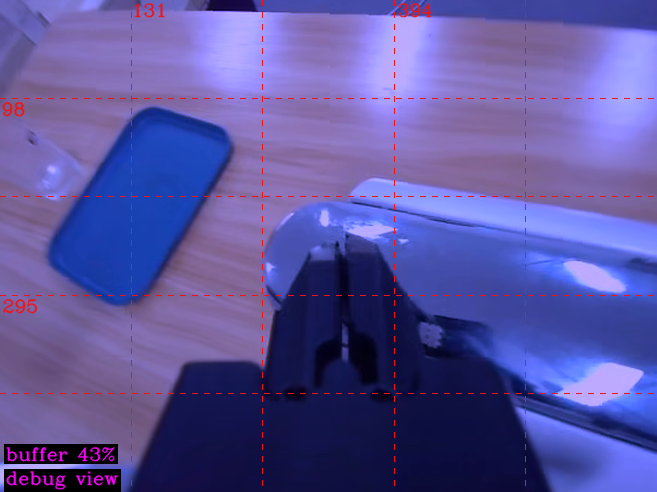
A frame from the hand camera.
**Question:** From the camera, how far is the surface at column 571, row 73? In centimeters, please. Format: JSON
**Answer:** {"estimate_cm": 34.5}

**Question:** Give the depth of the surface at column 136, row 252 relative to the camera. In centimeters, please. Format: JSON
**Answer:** {"estimate_cm": 40.3}

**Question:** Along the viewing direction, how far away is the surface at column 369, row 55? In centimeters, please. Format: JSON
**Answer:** {"estimate_cm": 41.2}

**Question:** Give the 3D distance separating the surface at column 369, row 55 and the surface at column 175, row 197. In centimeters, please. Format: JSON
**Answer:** {"estimate_cm": 26.4}

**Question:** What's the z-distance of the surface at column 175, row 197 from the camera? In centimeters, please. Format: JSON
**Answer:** {"estimate_cm": 41.5}

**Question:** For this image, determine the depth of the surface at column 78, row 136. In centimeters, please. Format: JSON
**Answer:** {"estimate_cm": 48.7}

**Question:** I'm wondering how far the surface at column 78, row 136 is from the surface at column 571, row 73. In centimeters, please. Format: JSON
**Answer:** {"estimate_cm": 57.0}

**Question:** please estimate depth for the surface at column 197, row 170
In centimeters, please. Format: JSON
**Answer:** {"estimate_cm": 41.9}

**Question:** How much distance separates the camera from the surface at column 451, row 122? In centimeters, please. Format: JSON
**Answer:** {"estimate_cm": 36.0}

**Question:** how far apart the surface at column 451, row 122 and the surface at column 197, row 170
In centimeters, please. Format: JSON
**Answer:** {"estimate_cm": 27.6}

